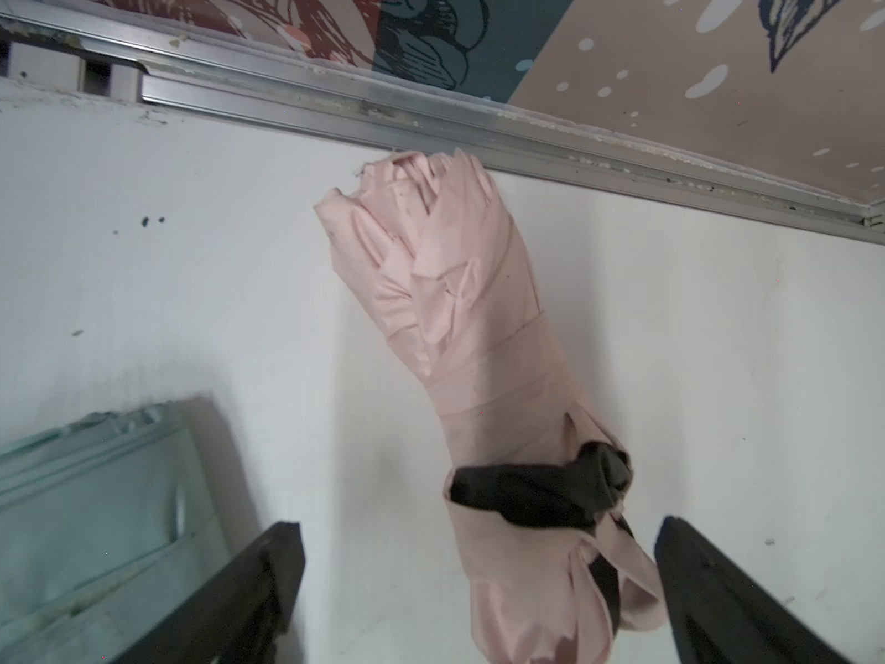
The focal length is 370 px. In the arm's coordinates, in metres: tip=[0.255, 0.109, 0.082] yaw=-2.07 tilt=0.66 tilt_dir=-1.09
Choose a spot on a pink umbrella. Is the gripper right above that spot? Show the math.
Pink umbrella: at (473, 321)
Where the gripper would land: (448, 497)
Error right in the image ≈ 0.004 m
Error up in the image ≈ 0.052 m
Image right, in the arm's axes = (cos(yaw), sin(yaw)) = (cos(-2.07), sin(-2.07)) = (-0.479, -0.878)
Image up, in the arm's axes = (-sin(yaw), cos(yaw)) = (0.878, -0.479)
Move = error right × image right + error up × image up = 0.004 × (-0.479, -0.878) + 0.052 × (0.878, -0.479) = (0.044, -0.028) m
Goal = tip + move = (0.255, 0.109) + (0.044, -0.028) = (0.299, 0.081) m
Distance to move = √(0.044² + (-0.028)²) = 0.052 m
Lined up (within 0.02 m)? 0.052 ≥ 0.02, so no
